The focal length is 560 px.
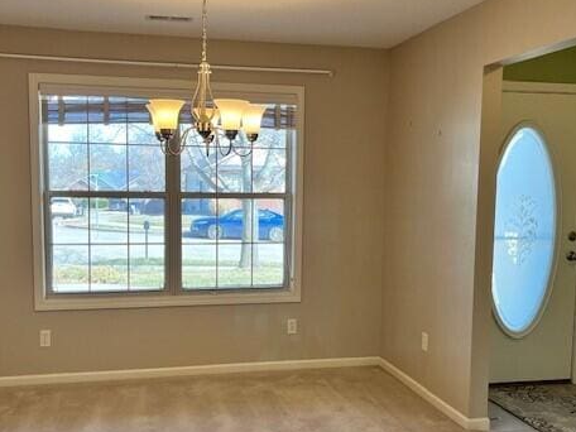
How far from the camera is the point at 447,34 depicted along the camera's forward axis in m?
3.65

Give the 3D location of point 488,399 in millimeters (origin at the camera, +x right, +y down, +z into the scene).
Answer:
(1281, 1180, 3651)

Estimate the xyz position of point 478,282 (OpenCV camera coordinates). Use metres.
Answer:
(1.11, 0.39, 3.37)

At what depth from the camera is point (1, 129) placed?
374 cm

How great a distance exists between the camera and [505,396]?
394 centimetres

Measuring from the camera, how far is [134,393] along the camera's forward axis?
377 cm

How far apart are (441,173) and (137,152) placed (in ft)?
6.89

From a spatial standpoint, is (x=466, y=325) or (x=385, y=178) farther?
(x=385, y=178)

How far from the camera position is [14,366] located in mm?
3860

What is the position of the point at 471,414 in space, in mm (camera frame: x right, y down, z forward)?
(1092, 1186, 3383)

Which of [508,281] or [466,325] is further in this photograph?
[508,281]

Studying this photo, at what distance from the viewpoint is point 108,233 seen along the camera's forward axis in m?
4.01

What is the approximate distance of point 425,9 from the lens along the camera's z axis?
344 cm

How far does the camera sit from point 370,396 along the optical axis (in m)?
3.88

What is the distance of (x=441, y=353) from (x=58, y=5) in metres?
3.20

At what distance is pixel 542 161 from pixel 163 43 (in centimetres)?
278

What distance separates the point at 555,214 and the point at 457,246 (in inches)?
39.9

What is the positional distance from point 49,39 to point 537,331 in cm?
397

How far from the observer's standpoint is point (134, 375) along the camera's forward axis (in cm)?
406

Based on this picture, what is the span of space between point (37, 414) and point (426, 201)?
2868 millimetres
